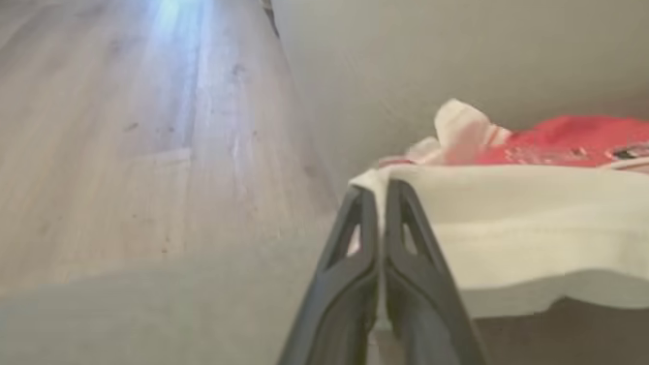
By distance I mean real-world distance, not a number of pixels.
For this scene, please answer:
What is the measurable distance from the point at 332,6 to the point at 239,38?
3.273 ft

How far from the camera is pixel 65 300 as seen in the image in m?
0.286

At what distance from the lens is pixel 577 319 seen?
0.683ft

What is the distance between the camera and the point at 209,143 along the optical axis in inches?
44.13

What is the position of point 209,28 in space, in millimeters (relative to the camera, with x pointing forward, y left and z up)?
(1775, 420, 570)

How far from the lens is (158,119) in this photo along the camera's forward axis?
1238mm

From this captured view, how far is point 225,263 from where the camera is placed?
28.8 centimetres

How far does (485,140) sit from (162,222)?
676 millimetres

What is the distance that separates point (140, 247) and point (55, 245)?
0.535ft

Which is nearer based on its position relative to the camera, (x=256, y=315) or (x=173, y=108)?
(x=256, y=315)

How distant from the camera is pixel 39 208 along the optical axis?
990 mm

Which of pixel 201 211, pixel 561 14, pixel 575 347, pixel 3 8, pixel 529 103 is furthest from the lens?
pixel 3 8

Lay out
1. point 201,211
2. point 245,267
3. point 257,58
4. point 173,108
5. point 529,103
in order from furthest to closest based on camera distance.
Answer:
1. point 257,58
2. point 173,108
3. point 201,211
4. point 529,103
5. point 245,267

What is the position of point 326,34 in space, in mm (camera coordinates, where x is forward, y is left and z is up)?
(688, -4, 218)

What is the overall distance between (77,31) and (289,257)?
194.3 centimetres

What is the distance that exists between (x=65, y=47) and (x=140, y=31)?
25.8cm

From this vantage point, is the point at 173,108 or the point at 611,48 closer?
the point at 611,48

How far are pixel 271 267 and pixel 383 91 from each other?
0.293 metres

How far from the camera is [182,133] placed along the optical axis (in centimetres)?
116.9

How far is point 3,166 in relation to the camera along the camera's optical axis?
1136mm

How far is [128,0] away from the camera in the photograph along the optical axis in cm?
217.0

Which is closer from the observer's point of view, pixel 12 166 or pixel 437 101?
pixel 437 101

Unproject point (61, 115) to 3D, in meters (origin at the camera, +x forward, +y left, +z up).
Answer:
(1.307, 0.686, 0.177)
